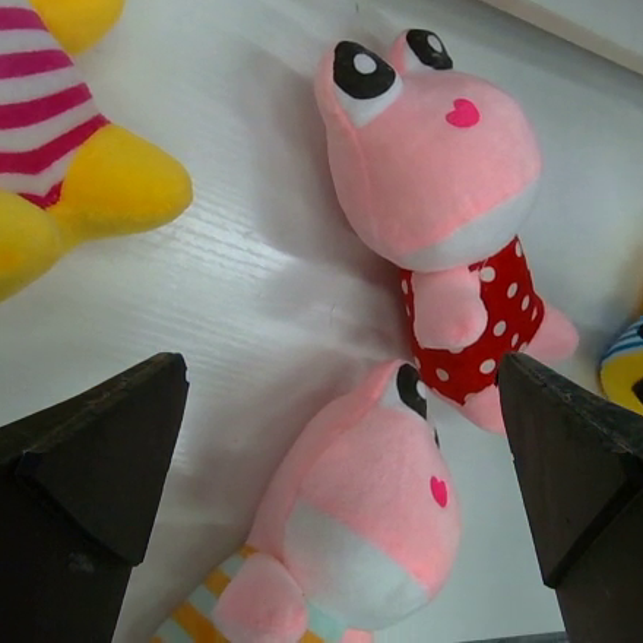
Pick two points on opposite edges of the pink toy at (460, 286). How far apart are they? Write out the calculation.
Physical size ≈ 19.9 cm
Edge pixels: (408, 31), (490, 429)
Size in pixels = √((490 − 408)² + (429 − 31)²) = 406 px
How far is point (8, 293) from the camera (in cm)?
14.2
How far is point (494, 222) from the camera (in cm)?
24.4
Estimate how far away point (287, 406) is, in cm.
29.1
